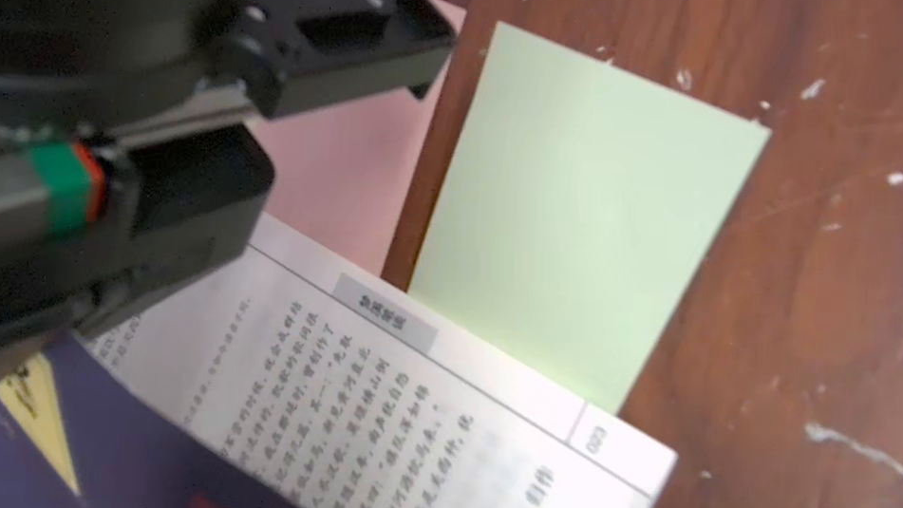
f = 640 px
(1) Give me the depth of the pale green sticky note at (585, 204). Use millimeters. Answer in JSON.
Solution: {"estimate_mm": 144}
(2) Is the pale green sticky note at (585, 204) more than 46 mm wide, edge to edge? Answer in JSON.
Solution: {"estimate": true}
